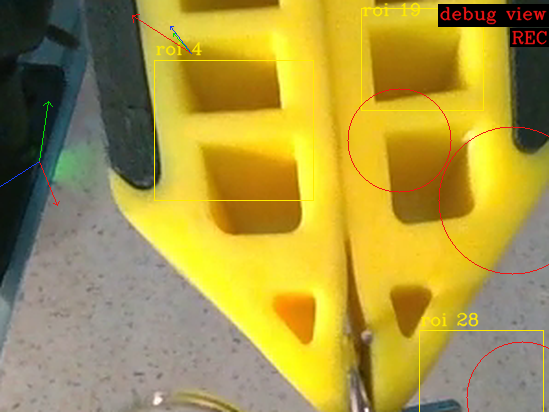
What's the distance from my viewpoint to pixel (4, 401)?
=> Approx. 13.4 in
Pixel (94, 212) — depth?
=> Approx. 17.4 in
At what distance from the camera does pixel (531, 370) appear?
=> Approx. 14.8 in
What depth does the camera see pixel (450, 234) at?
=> Approx. 3.2 in
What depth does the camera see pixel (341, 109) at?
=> Approx. 3.2 in
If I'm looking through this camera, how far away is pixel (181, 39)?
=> Approx. 3.2 in
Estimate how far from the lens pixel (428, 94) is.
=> Approx. 3.4 in
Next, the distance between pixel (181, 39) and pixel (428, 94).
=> Approx. 1.2 in
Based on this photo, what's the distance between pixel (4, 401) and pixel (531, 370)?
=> Approx. 10.6 in
